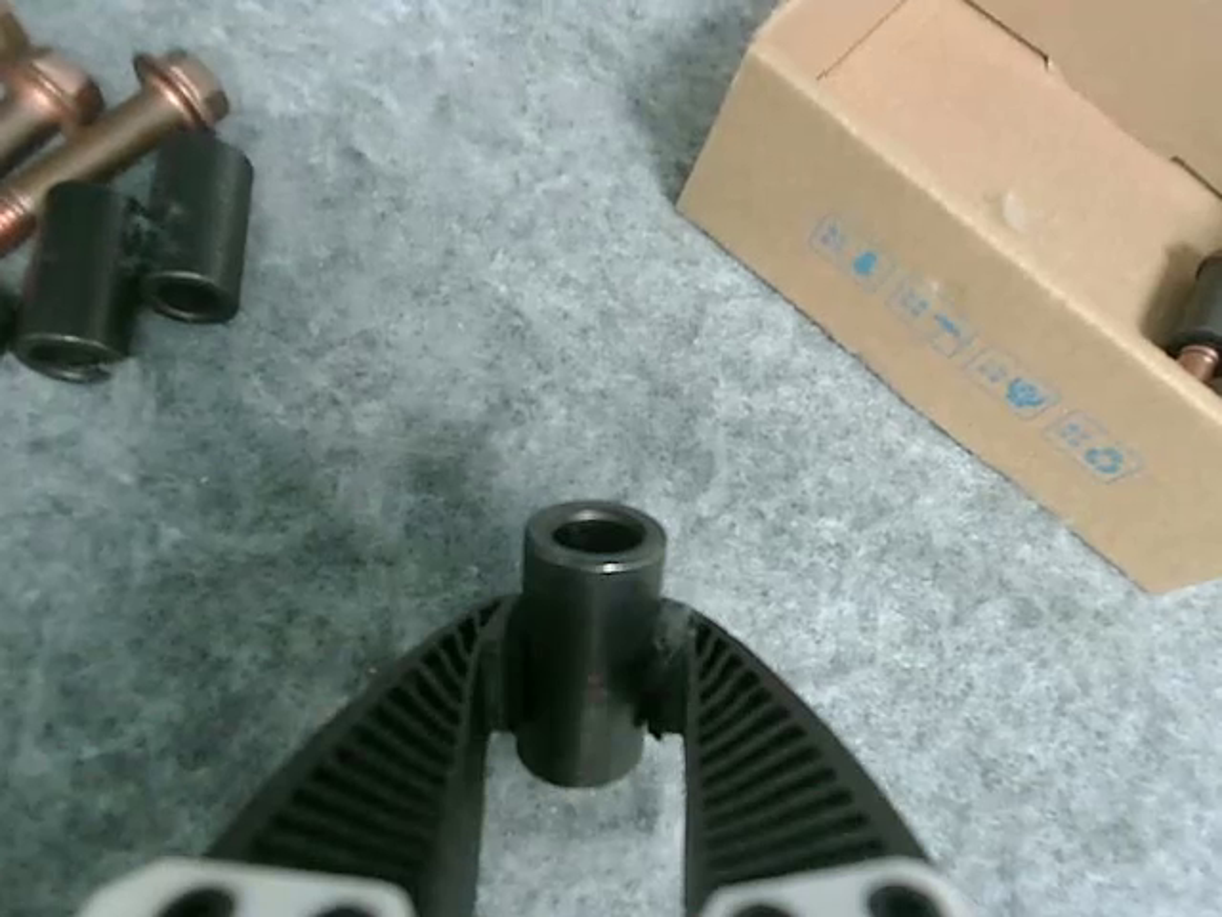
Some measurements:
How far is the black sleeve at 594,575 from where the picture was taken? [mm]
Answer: 110
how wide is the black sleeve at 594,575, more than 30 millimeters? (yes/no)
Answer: No
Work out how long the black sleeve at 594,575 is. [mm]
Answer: 40
